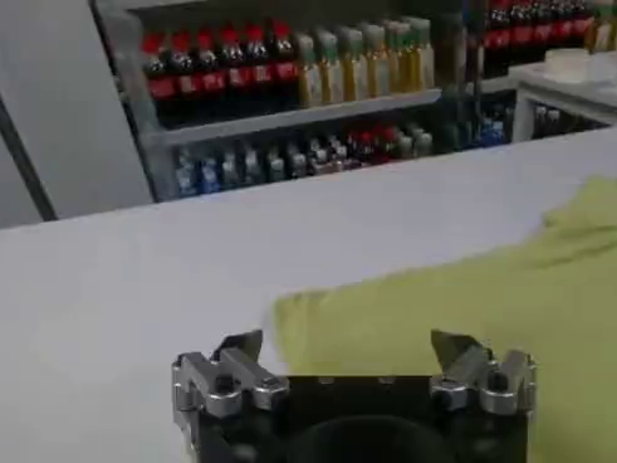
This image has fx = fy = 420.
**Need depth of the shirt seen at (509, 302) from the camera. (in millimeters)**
325 mm.

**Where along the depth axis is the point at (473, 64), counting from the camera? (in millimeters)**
1183 mm.

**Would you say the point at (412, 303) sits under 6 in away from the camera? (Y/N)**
N.

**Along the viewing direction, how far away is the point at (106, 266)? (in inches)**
18.2 in.

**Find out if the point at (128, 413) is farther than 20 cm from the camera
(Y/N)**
Y.

